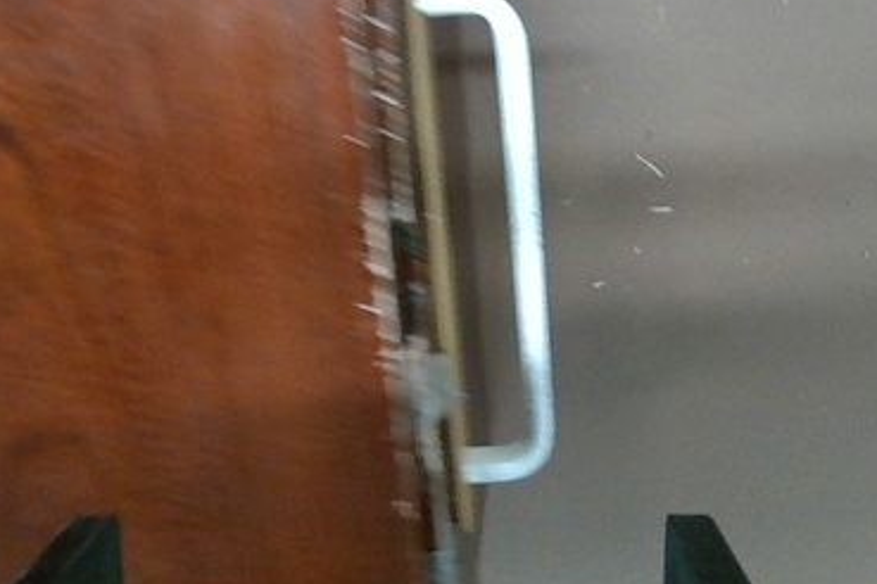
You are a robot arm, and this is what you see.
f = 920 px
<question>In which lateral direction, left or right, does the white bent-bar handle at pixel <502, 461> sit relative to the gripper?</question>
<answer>Right.</answer>
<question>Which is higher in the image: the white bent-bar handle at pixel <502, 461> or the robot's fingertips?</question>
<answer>The white bent-bar handle at pixel <502, 461>.</answer>
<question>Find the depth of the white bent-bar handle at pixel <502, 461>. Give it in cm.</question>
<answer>34 cm.</answer>
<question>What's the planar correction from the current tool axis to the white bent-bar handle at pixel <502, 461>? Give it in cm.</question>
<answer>3 cm right; 5 cm down.</answer>
